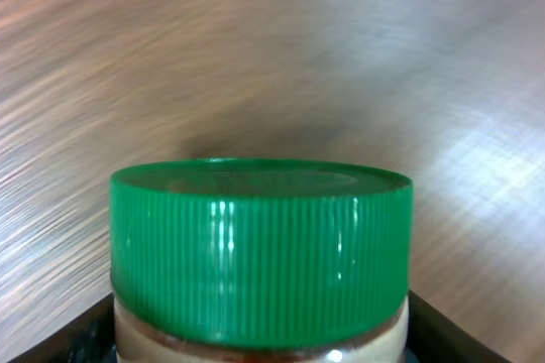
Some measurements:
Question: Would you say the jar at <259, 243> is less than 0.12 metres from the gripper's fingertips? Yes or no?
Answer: Yes

